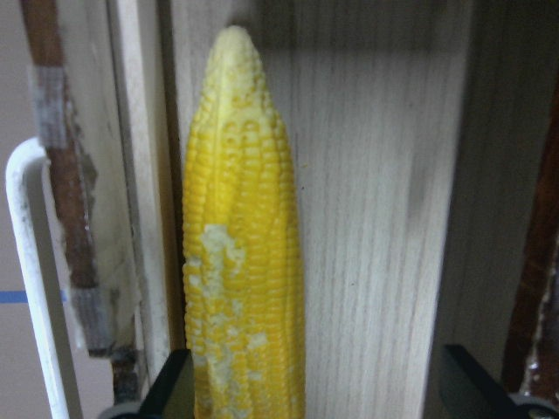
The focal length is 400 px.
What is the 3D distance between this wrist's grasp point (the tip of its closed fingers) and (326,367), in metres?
0.066

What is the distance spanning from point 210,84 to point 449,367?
0.127 meters

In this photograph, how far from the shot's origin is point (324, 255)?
20.0 centimetres

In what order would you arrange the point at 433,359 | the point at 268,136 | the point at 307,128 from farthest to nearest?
the point at 433,359 > the point at 307,128 > the point at 268,136

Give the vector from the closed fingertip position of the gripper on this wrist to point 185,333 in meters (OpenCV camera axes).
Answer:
(-0.054, -0.004, 0.015)

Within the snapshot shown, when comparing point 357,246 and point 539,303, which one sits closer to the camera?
point 539,303

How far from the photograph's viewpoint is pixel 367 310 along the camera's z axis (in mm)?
212

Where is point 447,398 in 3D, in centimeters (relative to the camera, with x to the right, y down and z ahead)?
(5.7, 6.5, 14.0)

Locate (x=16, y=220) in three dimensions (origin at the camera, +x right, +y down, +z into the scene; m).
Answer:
(-0.097, 0.003, 0.147)

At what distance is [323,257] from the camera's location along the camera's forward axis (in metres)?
0.201

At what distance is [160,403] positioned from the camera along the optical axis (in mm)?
111

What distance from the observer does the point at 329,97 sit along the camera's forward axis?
179 millimetres

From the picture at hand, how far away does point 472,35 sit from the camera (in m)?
0.178

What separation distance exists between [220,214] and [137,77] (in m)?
0.053

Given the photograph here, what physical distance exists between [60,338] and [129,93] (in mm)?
107

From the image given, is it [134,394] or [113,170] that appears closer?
[113,170]

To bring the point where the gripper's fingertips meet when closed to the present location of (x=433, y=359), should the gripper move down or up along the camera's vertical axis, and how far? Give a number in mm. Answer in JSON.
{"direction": "down", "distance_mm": 25}

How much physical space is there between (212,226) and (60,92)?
6.4 cm

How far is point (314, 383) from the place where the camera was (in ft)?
0.726

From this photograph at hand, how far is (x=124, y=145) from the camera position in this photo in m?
0.137

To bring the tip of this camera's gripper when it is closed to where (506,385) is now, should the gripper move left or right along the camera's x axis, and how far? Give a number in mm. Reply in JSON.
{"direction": "right", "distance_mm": 62}

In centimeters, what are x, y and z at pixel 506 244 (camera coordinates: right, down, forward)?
(11.7, 1.8, 21.1)

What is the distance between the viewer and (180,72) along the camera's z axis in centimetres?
16.9

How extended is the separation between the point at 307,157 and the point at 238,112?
53mm

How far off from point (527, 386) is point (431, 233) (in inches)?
3.48

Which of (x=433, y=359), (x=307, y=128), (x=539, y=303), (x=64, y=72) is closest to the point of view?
(x=64, y=72)
